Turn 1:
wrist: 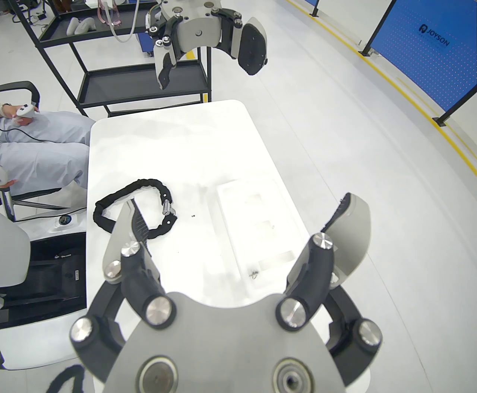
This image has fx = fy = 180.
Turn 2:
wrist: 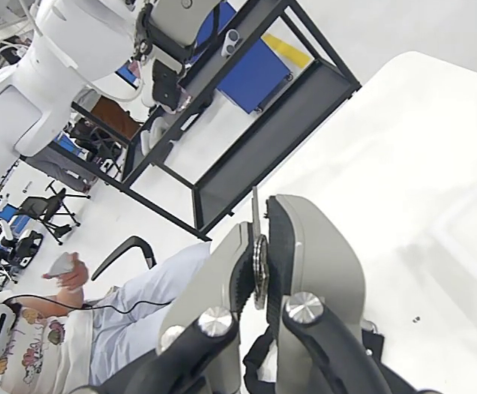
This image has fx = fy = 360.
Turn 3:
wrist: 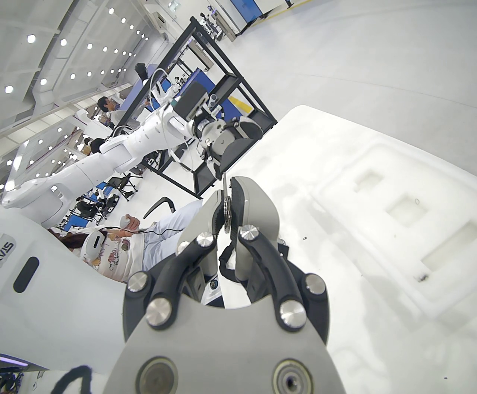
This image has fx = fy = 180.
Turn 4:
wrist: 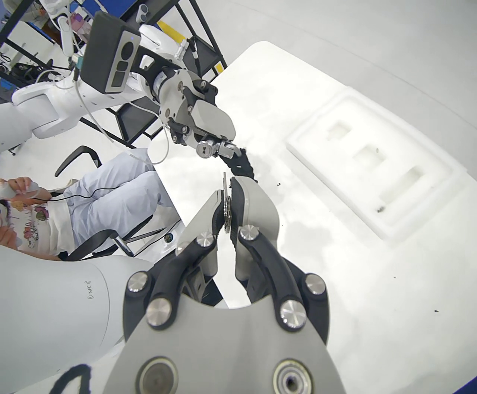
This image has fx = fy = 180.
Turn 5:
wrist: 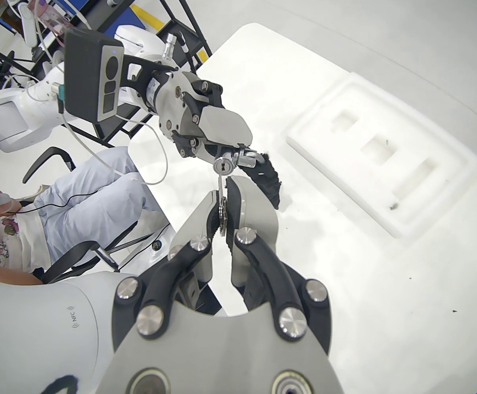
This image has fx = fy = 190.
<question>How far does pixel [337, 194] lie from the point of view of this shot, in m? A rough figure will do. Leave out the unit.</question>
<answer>0.4</answer>
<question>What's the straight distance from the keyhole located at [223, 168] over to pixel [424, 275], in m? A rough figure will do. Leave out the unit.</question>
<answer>0.4</answer>
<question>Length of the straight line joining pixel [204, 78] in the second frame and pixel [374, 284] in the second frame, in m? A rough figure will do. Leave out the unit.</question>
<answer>1.0</answer>
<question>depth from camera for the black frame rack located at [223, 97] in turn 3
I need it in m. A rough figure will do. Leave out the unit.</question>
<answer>1.1</answer>
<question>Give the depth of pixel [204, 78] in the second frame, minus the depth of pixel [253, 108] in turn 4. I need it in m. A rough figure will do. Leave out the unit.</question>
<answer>0.7</answer>
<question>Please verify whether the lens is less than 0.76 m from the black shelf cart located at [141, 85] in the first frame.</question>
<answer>No.</answer>
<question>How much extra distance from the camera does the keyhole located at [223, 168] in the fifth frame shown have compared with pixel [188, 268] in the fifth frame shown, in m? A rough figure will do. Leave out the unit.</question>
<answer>0.1</answer>
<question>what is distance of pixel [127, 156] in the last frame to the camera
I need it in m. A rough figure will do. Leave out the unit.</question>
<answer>0.8</answer>
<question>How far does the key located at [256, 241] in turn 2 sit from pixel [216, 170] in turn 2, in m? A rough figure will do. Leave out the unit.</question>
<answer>1.5</answer>
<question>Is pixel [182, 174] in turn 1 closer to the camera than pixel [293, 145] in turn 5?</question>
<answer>No.</answer>
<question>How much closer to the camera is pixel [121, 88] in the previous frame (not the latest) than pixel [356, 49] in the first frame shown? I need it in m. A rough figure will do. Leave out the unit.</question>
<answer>2.3</answer>
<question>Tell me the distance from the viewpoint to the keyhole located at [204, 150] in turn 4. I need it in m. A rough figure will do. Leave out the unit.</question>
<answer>0.2</answer>
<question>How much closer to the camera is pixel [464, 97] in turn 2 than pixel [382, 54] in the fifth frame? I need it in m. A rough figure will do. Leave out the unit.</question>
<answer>0.5</answer>
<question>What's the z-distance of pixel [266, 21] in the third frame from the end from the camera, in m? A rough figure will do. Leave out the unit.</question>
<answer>4.8</answer>
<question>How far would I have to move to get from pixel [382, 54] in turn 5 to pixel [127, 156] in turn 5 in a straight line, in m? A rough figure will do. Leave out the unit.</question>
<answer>1.5</answer>
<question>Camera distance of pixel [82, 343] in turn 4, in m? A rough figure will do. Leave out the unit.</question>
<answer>0.3</answer>
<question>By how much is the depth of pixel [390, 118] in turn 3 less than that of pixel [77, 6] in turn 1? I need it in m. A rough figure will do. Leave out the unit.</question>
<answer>0.4</answer>
